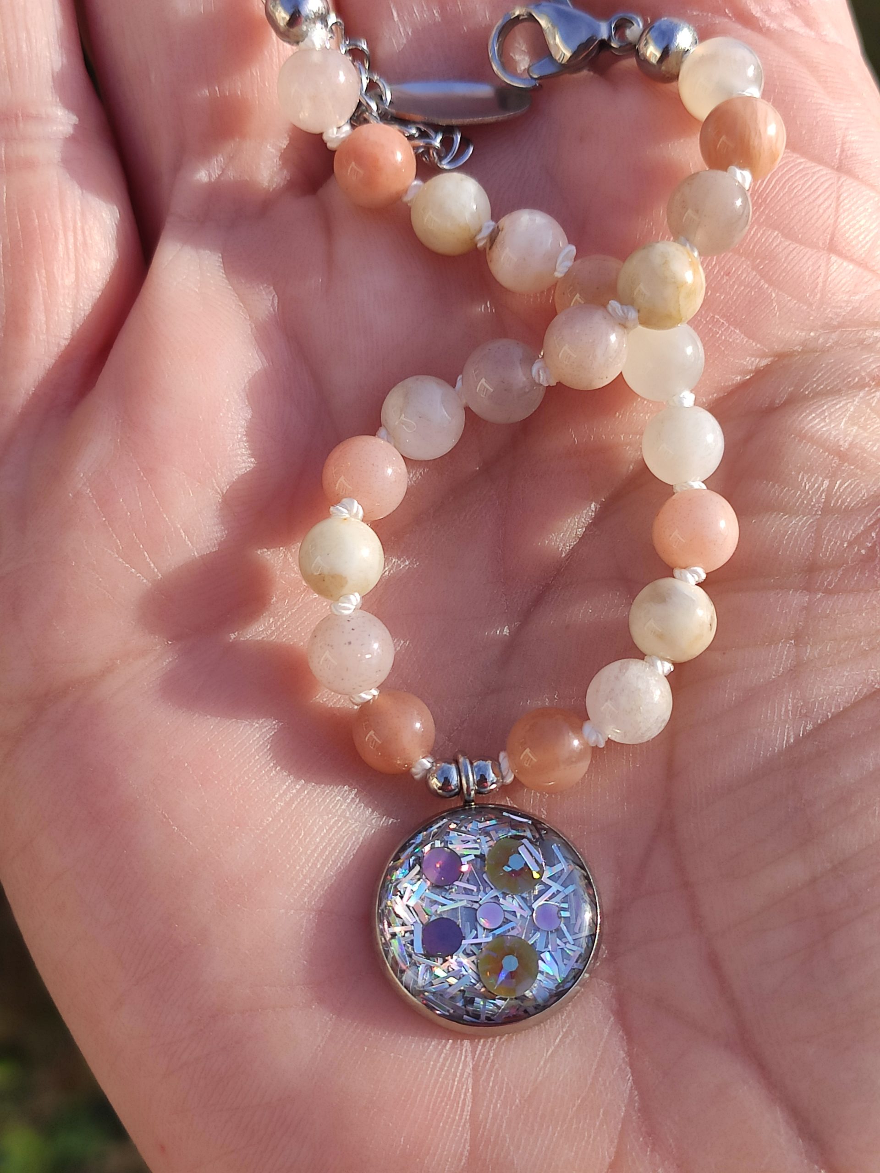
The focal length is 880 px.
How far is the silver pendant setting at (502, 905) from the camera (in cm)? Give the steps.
Endpoints: (487, 804), (487, 1033)
Real span: about 2.2 cm
Span in pixels = 1033 - 804 = 229 px
Depth = focal length * real span / span in pixels = 880 * 2.2 / 229 = 8.5 cm
